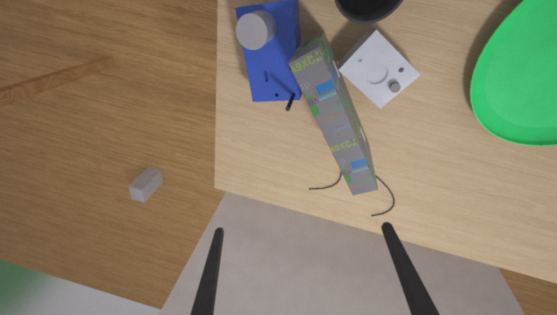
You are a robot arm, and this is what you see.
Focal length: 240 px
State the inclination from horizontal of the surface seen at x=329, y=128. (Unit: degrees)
0

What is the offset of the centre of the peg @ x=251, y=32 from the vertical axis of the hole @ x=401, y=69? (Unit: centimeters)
20

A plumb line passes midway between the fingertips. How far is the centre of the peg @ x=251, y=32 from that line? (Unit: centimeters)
11

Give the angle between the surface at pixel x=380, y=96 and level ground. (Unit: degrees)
0

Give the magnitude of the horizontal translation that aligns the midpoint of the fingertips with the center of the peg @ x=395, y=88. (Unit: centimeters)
10

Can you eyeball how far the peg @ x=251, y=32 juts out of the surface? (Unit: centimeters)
5

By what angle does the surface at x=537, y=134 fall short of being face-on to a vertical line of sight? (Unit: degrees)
23

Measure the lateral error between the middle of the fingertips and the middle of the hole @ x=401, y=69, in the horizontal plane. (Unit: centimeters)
10

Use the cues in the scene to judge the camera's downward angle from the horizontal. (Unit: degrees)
53

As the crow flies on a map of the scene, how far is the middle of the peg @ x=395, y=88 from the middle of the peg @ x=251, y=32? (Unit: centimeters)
20

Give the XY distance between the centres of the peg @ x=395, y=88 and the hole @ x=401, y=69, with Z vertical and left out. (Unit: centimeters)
2

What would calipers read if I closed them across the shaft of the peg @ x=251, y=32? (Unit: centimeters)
4

